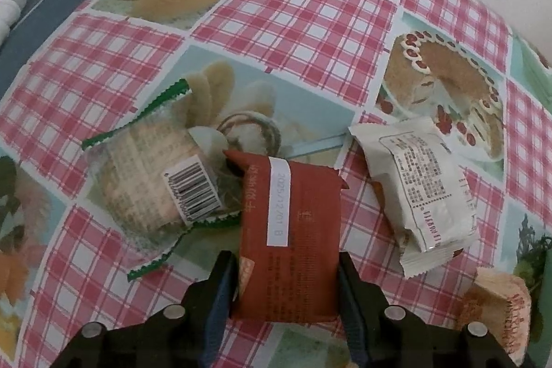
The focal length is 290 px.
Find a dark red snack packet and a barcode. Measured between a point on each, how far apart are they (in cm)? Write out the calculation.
Dark red snack packet: at (290, 238), depth ≈ 10.7 cm
Barcode: at (189, 184), depth ≈ 11.7 cm
Difference in the image plane ≈ 4.7 cm
Depth difference = 11.7 − 10.7 = 1.0 cm
Distance = √(difference in the image plane² + depth difference²) = √(4.7² + 1.0²) = 4.8 cm
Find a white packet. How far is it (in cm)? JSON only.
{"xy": [423, 192], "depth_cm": 13.2}
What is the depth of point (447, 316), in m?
0.132
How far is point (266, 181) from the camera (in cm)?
11.2
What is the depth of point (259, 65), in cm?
16.6
